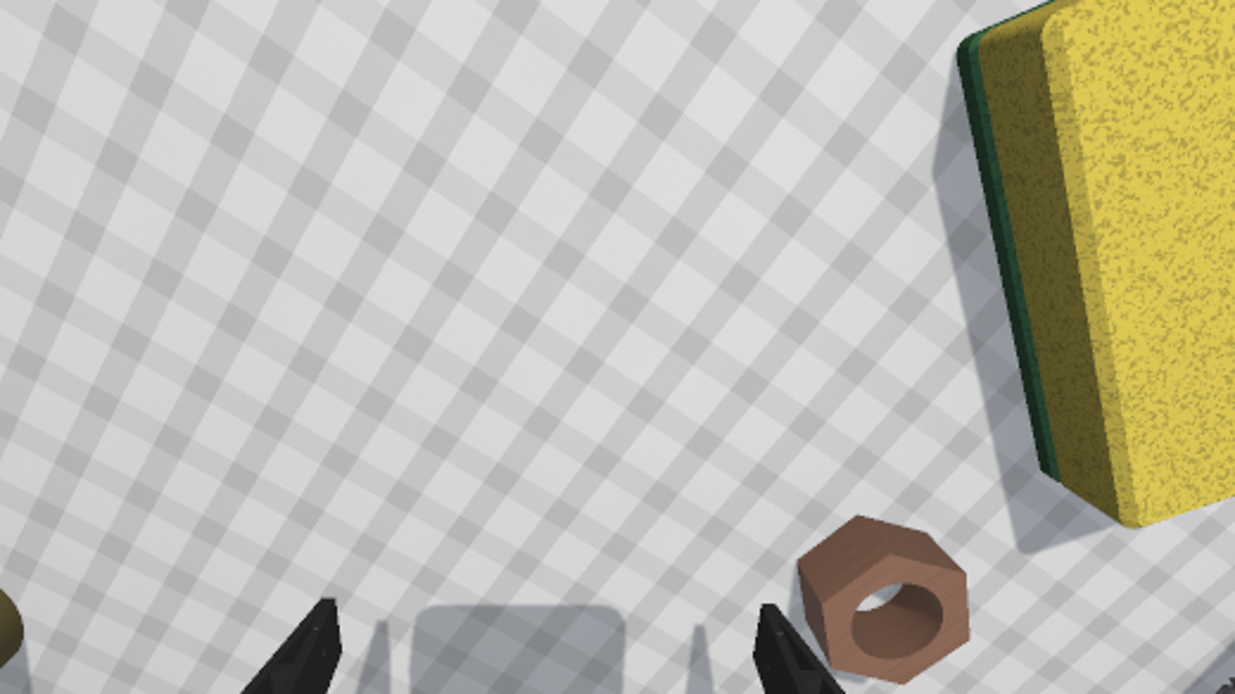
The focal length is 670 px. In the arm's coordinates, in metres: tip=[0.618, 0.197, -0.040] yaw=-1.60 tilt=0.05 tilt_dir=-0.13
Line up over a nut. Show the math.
Nut: at (889, 626)
Spot straight below the gripper: (550, 513)
Error right in the picture ≈ 0.084 m
Error up in the picture ≈ -0.026 m
Picture right, in the arm's axes = (cos(yaw), sin(yaw)) = (cos(-1.60), sin(-1.60)) = (-0.029, -1.000)
Picture up, in the arm's axes = (-sin(yaw), cos(yaw)) = (1.000, -0.029)
Move = error right * picture right + error up * picture up = 0.084 * (-0.029, -1.000) + (-0.026) * (1.000, -0.029) = (-0.028, -0.083) m
New position = tip + move = (0.618, 0.197) + (-0.028, -0.083) = (0.590, 0.114) m
Distance to move = sqrt((-0.028)^2 + (-0.083)^2) = 0.088 m
Lined up before moving (within 0.02 m)? 0.088 >= 0.02, so no
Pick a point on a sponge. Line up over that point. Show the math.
Sponge: at (1167, 215)
Spot straight below the gripper: (550, 513)
Error right in the picture ≈ 0.104 m
Error up in the picture ≈ 0.075 m
Picture right, in the arm's axes = (cos(yaw), sin(yaw)) = (cos(-1.60), sin(-1.60)) = (-0.029, -1.000)
Picture up, in the arm's axes = (-sin(yaw), cos(yaw)) = (1.000, -0.029)
Move = error right * picture right + error up * picture up = 0.104 * (-0.029, -1.000) + 0.075 * (1.000, -0.029) = (0.072, -0.106) m
New position = tip + move = (0.618, 0.197) + (0.072, -0.106) = (0.690, 0.091) m
Distance to move = sqrt(0.072^2 + (-0.106)^2) = 0.128 m
Lined up before moving (within 0.02 m)? 0.128 >= 0.02, so no
